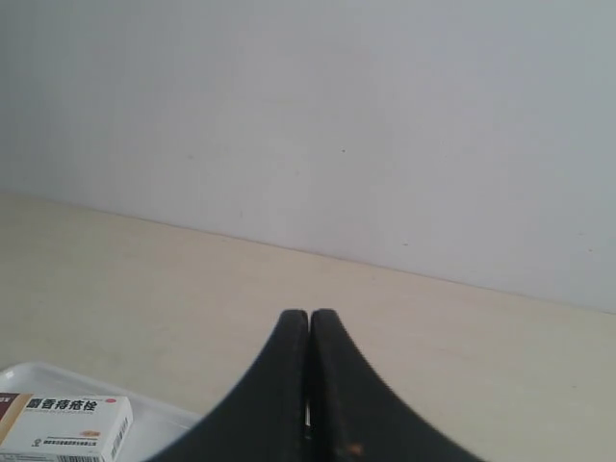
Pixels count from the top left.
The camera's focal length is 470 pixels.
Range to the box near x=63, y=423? 0.386 m
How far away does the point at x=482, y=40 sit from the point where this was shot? 0.451 m
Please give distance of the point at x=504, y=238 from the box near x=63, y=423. 0.470 m
